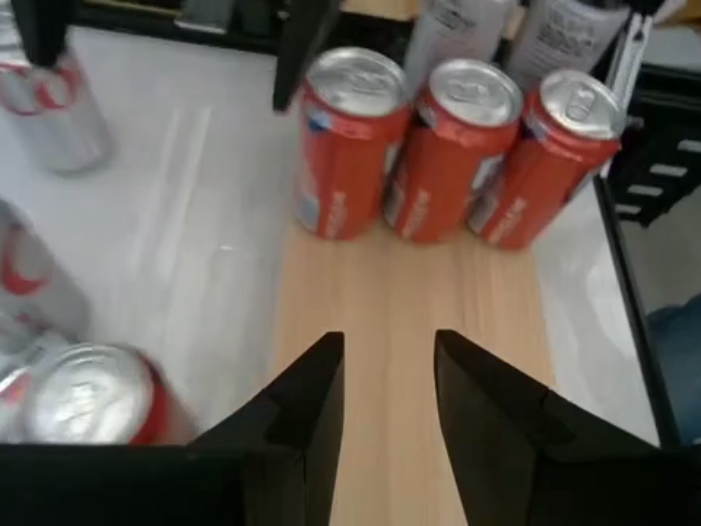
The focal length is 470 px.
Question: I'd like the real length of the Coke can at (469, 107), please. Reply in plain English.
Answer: The longest visible dimension of the Coke can at (469, 107) is 12.6 centimetres.

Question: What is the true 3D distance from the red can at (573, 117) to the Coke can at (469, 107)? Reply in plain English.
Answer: From the red can at (573, 117) to the Coke can at (469, 107) it is 6.3 centimetres.

